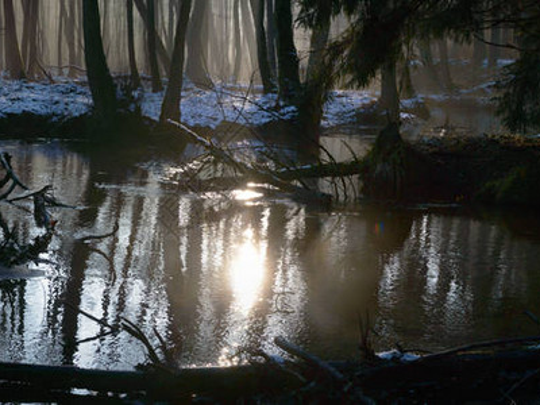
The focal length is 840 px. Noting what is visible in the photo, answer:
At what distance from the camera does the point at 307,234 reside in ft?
34.9

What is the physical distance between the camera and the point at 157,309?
6.54 m

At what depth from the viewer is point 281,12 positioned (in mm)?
23309

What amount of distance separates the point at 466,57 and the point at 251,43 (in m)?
17.6

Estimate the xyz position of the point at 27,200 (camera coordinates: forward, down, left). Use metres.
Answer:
(12.32, -0.03, 3.61)

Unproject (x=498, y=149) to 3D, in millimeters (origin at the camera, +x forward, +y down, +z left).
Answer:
(15602, -958, -4086)

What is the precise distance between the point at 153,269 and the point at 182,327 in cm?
199

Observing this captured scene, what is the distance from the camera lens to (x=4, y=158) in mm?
10512

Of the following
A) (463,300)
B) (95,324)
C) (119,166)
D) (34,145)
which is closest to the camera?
(95,324)

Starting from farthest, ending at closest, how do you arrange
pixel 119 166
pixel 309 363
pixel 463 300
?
pixel 119 166
pixel 463 300
pixel 309 363

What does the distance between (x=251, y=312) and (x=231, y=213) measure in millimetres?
5406

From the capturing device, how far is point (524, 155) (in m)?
14.7

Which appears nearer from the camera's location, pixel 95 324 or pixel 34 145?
pixel 95 324

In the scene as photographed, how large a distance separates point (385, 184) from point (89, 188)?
5035mm

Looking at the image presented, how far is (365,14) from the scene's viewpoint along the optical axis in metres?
14.4

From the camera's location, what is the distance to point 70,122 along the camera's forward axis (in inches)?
1068

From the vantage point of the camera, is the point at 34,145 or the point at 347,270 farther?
the point at 34,145

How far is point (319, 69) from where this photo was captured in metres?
14.8

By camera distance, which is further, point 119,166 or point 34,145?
point 34,145

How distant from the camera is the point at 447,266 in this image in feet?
29.5

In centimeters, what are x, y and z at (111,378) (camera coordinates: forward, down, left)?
(441, 93, 84)

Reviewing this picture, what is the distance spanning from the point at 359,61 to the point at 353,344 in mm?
8925

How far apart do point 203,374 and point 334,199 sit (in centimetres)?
1018
